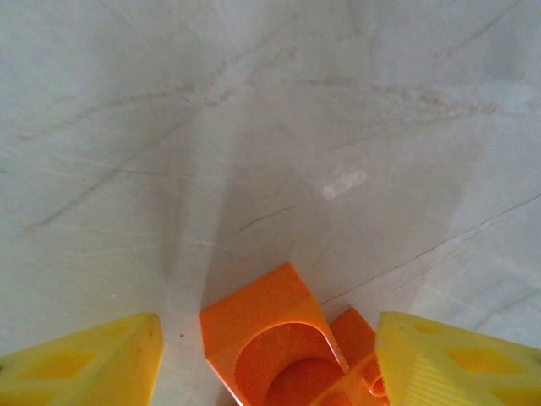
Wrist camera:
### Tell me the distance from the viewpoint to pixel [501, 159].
approximately 0.111 m

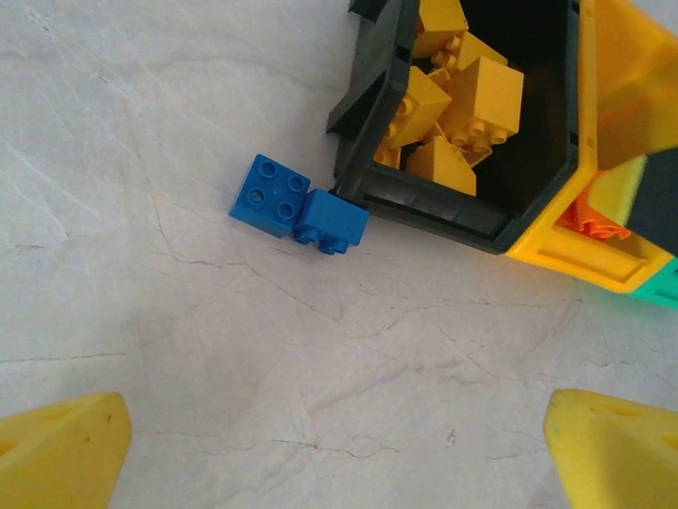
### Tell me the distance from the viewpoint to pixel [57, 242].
approximately 0.185 m

